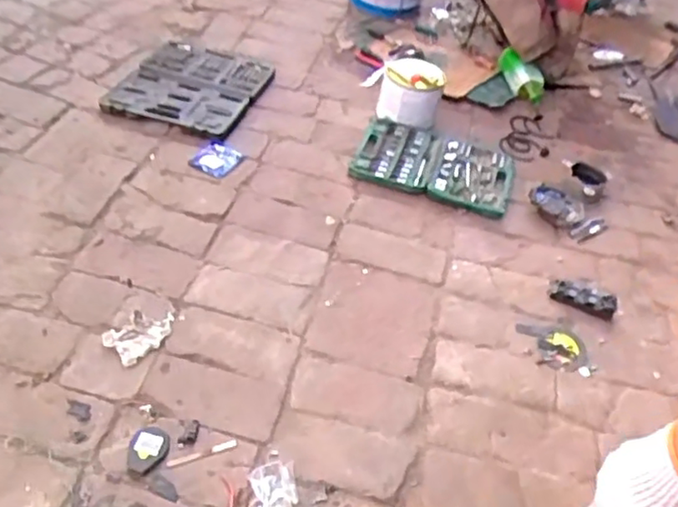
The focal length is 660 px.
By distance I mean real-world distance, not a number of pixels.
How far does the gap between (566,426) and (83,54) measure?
1646 mm

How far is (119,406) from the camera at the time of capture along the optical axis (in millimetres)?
1081

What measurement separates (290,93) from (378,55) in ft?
1.305

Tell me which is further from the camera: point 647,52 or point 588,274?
point 647,52

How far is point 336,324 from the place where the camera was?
4.115 feet

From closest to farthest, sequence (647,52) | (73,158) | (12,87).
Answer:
1. (73,158)
2. (12,87)
3. (647,52)

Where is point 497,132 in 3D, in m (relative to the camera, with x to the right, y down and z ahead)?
(0.422, -0.324, 1.750)

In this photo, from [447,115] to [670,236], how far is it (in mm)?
624

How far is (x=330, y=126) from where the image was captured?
1721mm

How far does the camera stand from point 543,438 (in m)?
1.136

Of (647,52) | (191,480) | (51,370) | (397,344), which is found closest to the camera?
(191,480)

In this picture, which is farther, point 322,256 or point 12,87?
point 12,87

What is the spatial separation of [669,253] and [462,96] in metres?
0.713

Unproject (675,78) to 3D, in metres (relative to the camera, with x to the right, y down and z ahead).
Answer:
(1.095, -0.569, 2.131)

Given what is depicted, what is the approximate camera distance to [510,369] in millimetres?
1236

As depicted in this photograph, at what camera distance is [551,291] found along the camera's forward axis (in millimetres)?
1364

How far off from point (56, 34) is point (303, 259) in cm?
123.3

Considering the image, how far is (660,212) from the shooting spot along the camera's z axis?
1.619 m

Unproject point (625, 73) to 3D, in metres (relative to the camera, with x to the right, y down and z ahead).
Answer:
(0.920, -0.577, 2.103)

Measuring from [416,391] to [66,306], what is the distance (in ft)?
2.187

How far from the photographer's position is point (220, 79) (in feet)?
5.946

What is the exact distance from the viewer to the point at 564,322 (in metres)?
1.325

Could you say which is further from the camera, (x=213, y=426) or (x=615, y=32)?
(x=615, y=32)
